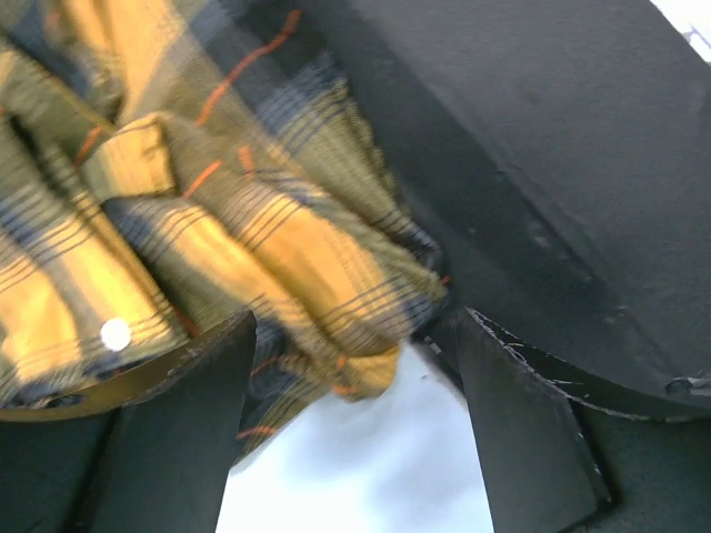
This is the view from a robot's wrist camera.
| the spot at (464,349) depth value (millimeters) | 141 |
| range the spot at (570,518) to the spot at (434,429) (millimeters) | 91 |
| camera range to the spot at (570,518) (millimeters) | 75 |
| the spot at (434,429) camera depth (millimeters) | 164 |
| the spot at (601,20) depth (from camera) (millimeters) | 121 |
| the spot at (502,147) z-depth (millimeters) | 134 |
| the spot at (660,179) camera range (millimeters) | 124 |
